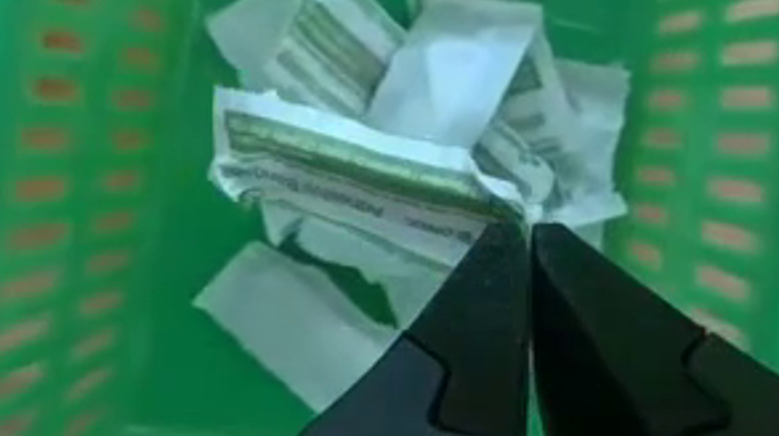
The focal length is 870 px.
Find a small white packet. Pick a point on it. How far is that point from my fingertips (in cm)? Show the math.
Where the fingertips would meet: at (547, 271), depth ≈ 10.9 cm
Small white packet: at (394, 184), depth ≈ 12.1 cm
Forward = object depth - fingertip depth = 12.1 - 10.9 = 1.2 cm
Right of the fingertips ≈ -2.0 cm
Down from the fingertips ≈ -1.0 cm
Distance = sqrt(forward^2 + right^2 + down^2) = sqrt(1.2^2 + (-2.0)^2 + (-1.0)^2) = 2.5 cm
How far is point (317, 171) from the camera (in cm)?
12.2
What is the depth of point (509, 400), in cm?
6.4
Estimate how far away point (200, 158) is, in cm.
16.2
